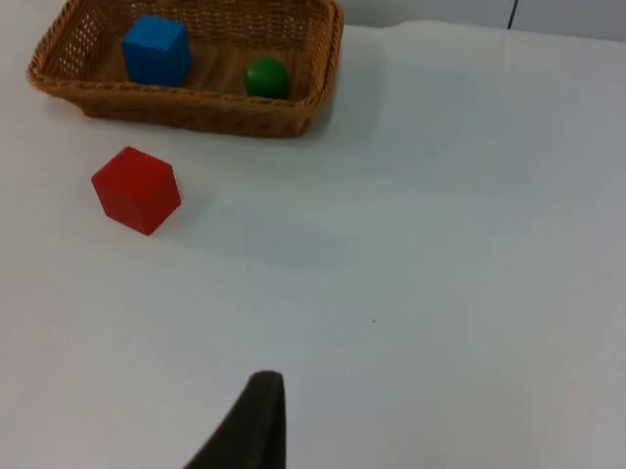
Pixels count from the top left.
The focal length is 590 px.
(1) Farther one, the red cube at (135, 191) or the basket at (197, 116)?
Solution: It would be the basket.
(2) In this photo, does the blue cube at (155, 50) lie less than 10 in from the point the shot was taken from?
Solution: no
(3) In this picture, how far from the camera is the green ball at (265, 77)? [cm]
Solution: I'd say 59.1 cm.
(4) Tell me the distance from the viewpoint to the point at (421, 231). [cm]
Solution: I'd say 52.5 cm.
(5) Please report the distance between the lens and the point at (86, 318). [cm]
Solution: The camera is 46.9 cm from the point at (86, 318).
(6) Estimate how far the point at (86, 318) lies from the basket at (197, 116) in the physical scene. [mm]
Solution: Roughly 226 mm in a straight line.
